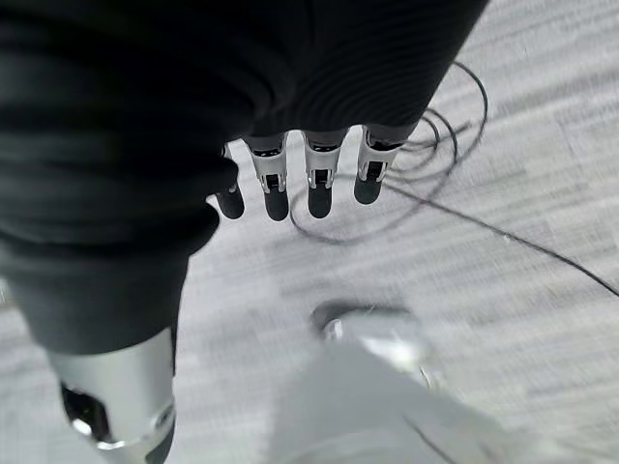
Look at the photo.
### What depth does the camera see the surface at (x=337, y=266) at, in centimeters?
64.1

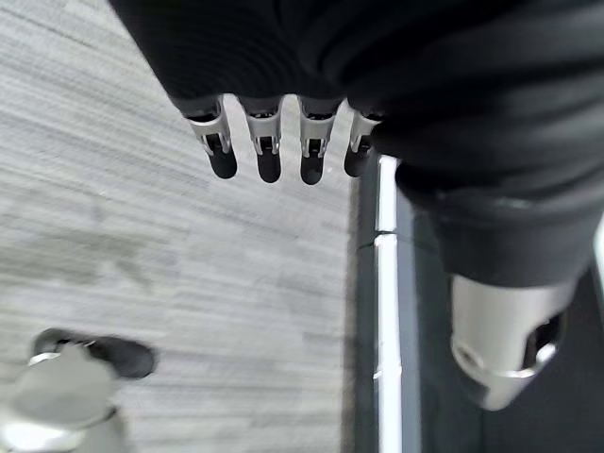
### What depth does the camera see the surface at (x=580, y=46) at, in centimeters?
3.9

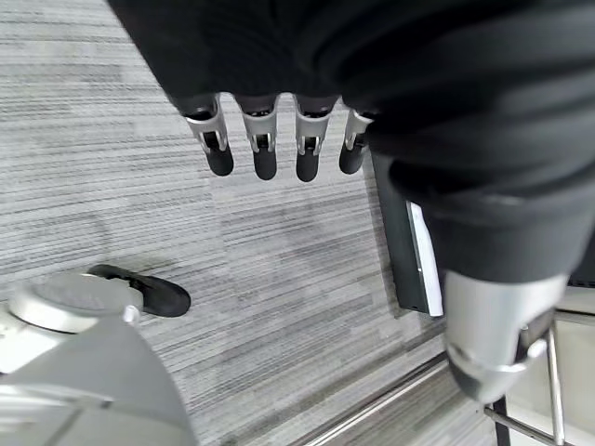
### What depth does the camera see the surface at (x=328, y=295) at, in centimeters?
75.4

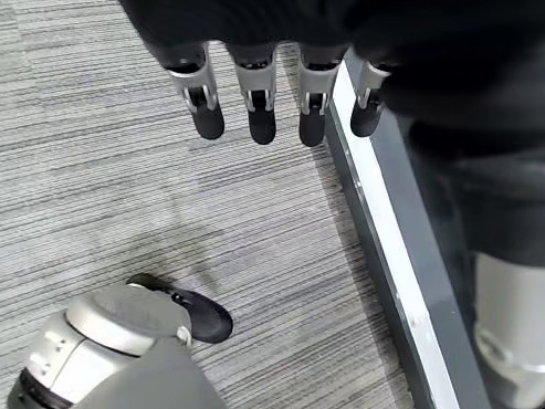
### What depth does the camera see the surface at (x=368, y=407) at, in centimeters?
65.2

